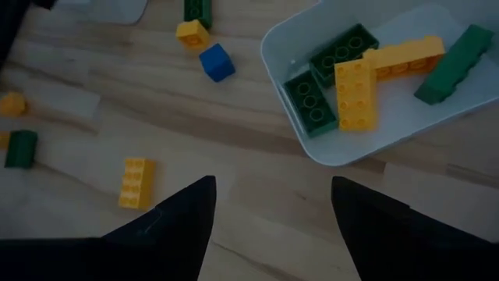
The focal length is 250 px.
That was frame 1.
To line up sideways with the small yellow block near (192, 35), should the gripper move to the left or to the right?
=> left
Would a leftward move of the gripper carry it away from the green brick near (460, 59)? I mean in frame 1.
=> yes
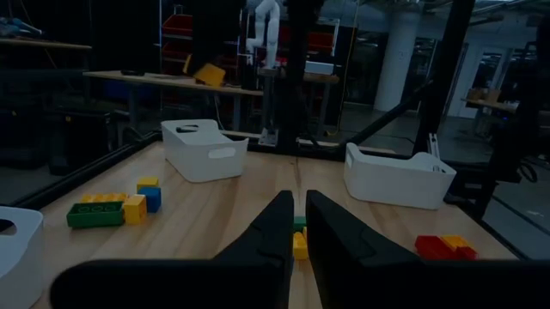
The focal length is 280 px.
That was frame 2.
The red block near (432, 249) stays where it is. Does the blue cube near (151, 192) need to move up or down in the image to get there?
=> down
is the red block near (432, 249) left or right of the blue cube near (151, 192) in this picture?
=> right
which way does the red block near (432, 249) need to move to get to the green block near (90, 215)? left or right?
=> left
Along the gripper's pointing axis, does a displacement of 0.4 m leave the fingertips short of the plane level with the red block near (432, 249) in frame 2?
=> no
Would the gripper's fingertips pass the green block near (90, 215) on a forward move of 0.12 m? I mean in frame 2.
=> no
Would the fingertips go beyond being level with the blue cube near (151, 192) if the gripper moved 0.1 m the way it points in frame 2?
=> no
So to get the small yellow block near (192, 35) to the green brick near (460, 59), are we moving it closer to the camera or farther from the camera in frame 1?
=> closer
